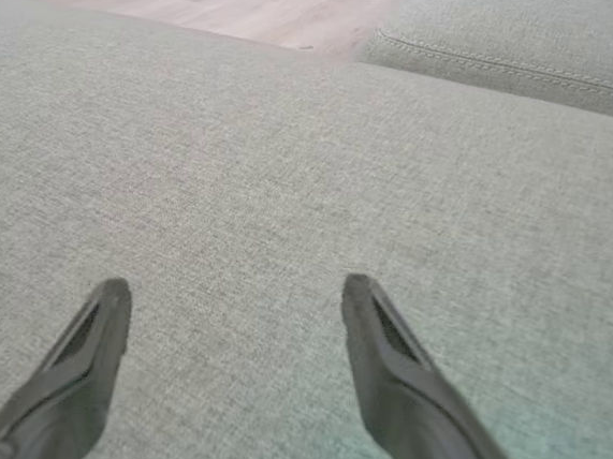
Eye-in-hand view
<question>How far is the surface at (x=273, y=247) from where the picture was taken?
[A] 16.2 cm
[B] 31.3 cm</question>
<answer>[A] 16.2 cm</answer>
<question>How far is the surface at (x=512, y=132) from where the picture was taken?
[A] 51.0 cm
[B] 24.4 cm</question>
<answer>[B] 24.4 cm</answer>
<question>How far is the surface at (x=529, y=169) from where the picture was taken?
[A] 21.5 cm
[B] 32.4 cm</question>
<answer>[A] 21.5 cm</answer>
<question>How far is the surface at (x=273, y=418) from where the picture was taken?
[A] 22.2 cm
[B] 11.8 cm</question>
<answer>[B] 11.8 cm</answer>
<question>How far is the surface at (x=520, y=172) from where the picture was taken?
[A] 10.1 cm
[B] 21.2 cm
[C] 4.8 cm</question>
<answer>[B] 21.2 cm</answer>
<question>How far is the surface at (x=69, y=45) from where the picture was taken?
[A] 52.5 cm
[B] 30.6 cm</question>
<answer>[B] 30.6 cm</answer>
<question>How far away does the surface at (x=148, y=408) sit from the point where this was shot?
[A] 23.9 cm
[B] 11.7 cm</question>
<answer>[B] 11.7 cm</answer>
